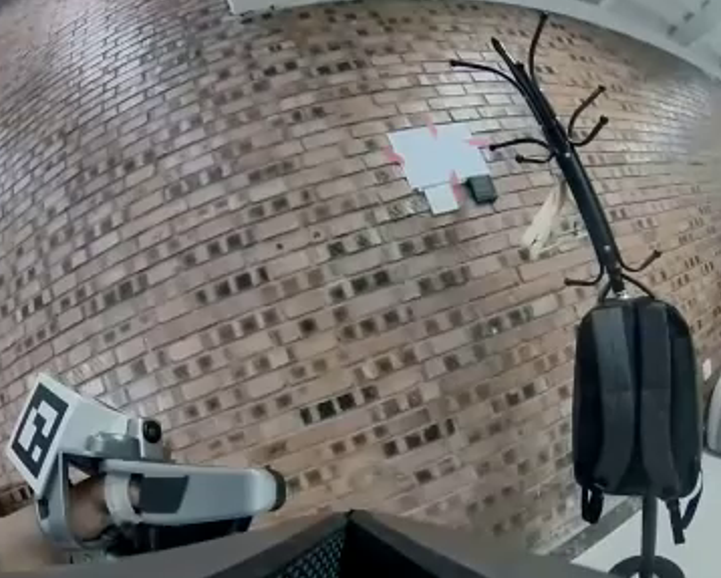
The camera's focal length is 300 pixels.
Work out how far the backpack seen at (635, 403) is from the camera's viewpoint. Answer in cm.
Answer: ~46.8 cm
Give me the depth of the spot at pixel (486, 381). Answer in cm.
Answer: ~86.4 cm
Which is nearer to the camera, would you say: the spot at pixel (254, 329) or the spot at pixel (544, 190)?
Answer: the spot at pixel (254, 329)
I'm wondering how far the backpack seen at (635, 403) is from the spot at pixel (486, 381). Answer in cm.
Answer: ~43.9 cm
distance from camera to the spot at pixel (617, 297)? Answer in cm.
Answer: ~62.2 cm
Which lies at the greater depth: the spot at pixel (166, 297) or the spot at pixel (395, 103)?
Answer: the spot at pixel (395, 103)
